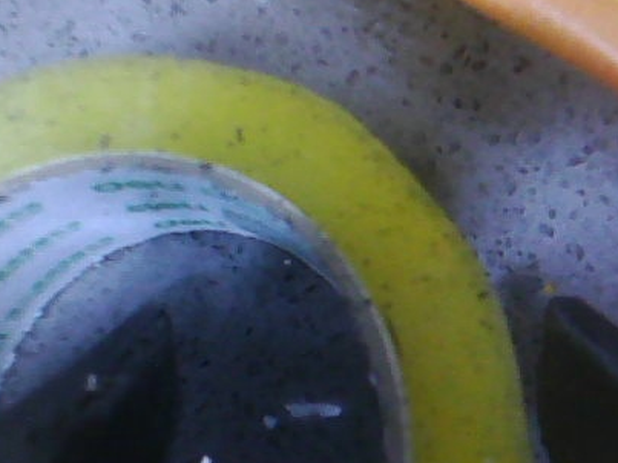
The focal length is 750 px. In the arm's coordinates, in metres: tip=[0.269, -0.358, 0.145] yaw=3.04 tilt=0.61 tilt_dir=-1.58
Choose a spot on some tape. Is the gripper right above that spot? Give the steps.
Tape: at (52, 169)
Where the gripper would land: (357, 388)
Error right in the picture ≈ -0.039 m
Error up in the picture ≈ 0.027 m
Picture right, in the arm's axes = (cos(yaw), sin(yaw)) = (cos(3.04), sin(3.04)) = (-0.995, 0.101)
Picture up, in the arm's axes = (-sin(yaw), cos(yaw)) = (-0.101, -0.995)
Move = error right · picture right + error up · picture up = -0.039 · (-0.995, 0.101) + 0.027 · (-0.101, -0.995) = (0.036, -0.031) m
Target = tip + move = (0.269, -0.358) + (0.036, -0.031) = (0.305, -0.389) m
Length of the move = √(0.036² + (-0.031)²) = 0.048 m
Lined up (within 0.02 m)? 0.048 ≥ 0.02, so no
